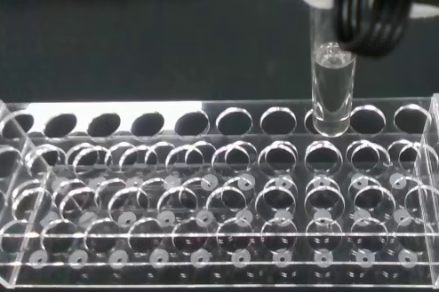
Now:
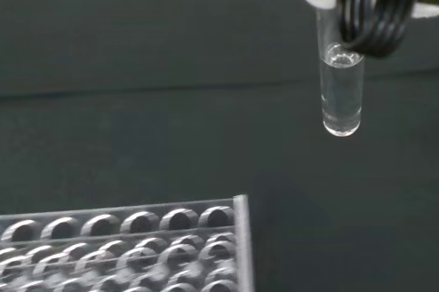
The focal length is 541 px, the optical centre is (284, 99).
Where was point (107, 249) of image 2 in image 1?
[267, 153]
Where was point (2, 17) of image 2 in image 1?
out of view
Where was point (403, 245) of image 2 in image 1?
out of view
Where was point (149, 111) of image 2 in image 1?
[296, 15]
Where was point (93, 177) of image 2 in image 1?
[243, 79]
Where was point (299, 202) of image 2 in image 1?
out of view
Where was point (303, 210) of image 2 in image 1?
out of view
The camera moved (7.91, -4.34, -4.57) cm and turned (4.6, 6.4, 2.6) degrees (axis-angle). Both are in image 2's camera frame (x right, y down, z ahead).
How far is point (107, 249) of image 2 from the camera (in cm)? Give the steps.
Same point in image 1: (267, 153)
Lens distortion: small
Without the rotation = (267, 153) rotated by (-4.6, -6.4, -2.6) degrees = (209, 200)
Shift in x = 209 - 107 = 102 px
Pixels from centre = 209 - 284 = -75 px
Depth = (focal length × move right - pixels from centre × move ahead) / shift = (541 × 7.91 - (-75) × (-4.57)) / 102 = (4279.31 - 342.75) / 102 = 3936.56 / 102 = 38.6 cm
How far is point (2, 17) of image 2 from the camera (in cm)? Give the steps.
Same point in image 1: out of view, so can't triangulate
Depth ≈ 57.5 cm
